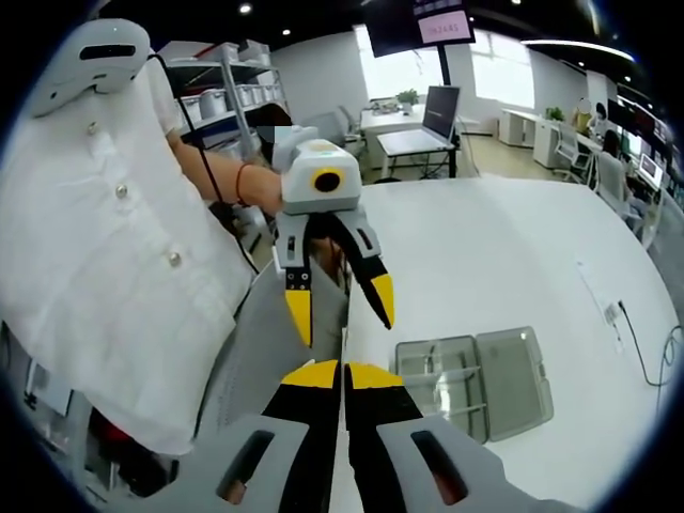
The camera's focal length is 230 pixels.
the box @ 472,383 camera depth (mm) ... 247
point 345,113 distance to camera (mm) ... 3023
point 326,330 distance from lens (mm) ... 378
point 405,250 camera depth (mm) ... 499
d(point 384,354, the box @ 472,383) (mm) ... 149
